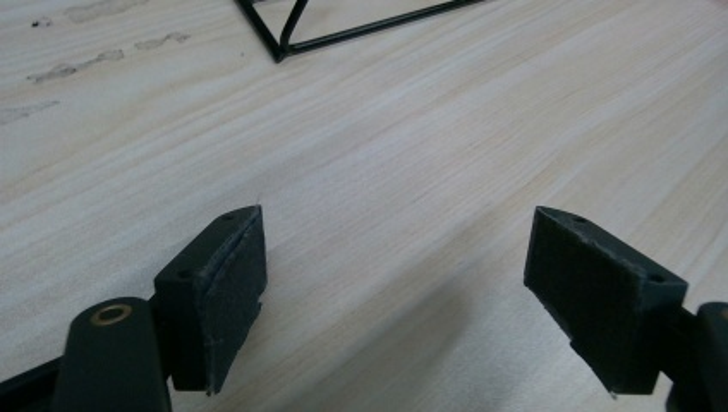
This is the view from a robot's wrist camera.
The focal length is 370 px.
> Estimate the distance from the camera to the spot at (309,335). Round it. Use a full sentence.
The spot at (309,335) lies at roughly 0.11 m from the camera.
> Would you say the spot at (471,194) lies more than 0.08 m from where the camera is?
Yes.
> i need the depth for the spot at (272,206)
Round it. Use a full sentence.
The spot at (272,206) has a depth from the camera of 0.12 m.
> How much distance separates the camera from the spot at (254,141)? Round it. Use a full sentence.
Looking through the camera, the spot at (254,141) is about 0.13 m away.
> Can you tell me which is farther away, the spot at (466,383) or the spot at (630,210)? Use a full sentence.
In terms of distance to the camera, between the spot at (466,383) and the spot at (630,210) the larger belongs to the spot at (630,210).
